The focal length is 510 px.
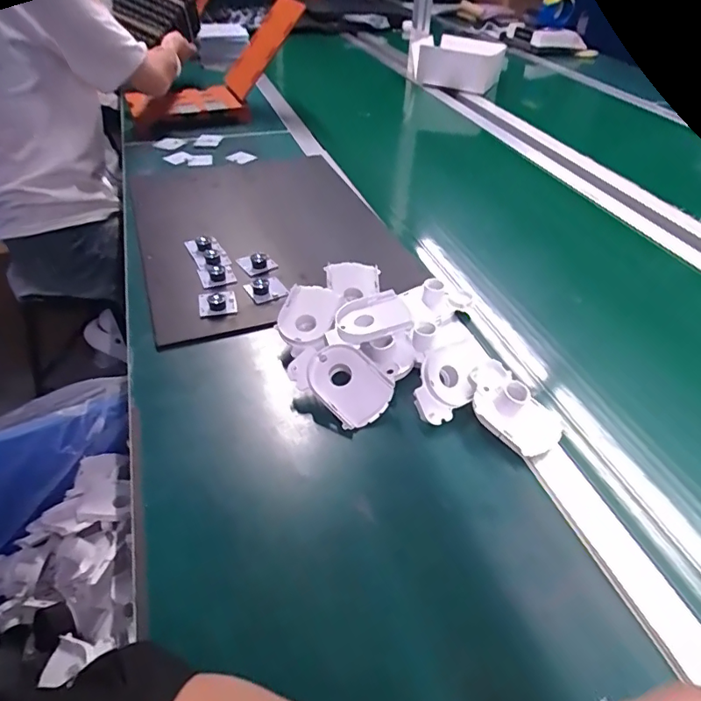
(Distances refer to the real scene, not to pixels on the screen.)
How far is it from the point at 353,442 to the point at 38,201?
79.9cm

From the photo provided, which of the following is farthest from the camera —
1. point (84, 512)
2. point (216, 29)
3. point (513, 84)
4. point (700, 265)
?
point (513, 84)

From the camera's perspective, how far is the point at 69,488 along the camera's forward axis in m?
0.729

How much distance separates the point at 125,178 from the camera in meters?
0.880

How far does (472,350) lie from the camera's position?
0.529 meters

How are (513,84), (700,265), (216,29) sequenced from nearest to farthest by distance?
1. (700,265)
2. (216,29)
3. (513,84)

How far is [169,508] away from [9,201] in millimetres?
791

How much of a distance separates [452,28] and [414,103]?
79.5 cm

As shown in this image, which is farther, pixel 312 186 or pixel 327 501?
pixel 312 186

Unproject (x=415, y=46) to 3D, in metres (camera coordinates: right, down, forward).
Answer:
(0.162, -0.754, 1.255)

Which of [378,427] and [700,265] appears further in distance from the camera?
[700,265]

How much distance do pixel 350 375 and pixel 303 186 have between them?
640mm

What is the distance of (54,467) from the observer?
677mm

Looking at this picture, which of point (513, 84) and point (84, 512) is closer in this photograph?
point (84, 512)

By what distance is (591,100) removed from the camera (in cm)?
182.4

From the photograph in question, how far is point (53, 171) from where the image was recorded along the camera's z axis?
3.063 feet

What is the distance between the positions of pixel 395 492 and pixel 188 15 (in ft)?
3.662

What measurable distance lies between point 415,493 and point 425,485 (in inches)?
0.46

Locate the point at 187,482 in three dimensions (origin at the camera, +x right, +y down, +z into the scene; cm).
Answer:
(-14.6, 11.8, 45.5)

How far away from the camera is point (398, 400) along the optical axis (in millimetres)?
514

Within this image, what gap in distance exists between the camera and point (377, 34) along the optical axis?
5.360 feet

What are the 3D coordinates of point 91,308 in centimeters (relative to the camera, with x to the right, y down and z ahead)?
(-64.2, -10.3, 125.5)

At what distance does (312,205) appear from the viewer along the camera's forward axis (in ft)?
3.598
